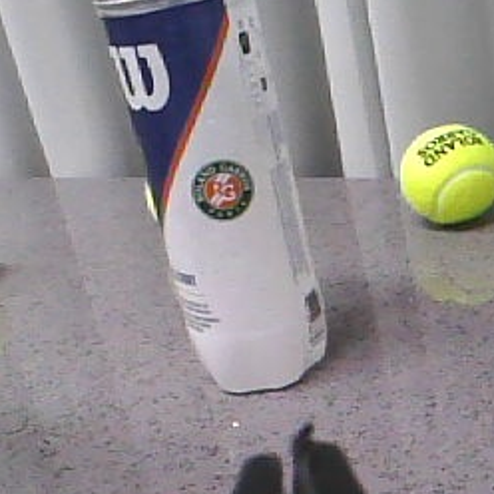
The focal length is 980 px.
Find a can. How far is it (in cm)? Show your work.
Position in the image: (220, 188)
Opposite edges: (152, 201), (292, 162)
Span in the image = sqrt((292 - 152)^2 + (201 - 162)^2) = 145 px
Physical span: about 6.9 cm
Depth = focal length * physical span / span in the image = 980 * 6.9 / 145 = 46.6 cm
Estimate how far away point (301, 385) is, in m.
0.505
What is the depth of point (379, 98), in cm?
76.4
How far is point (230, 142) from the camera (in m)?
0.443
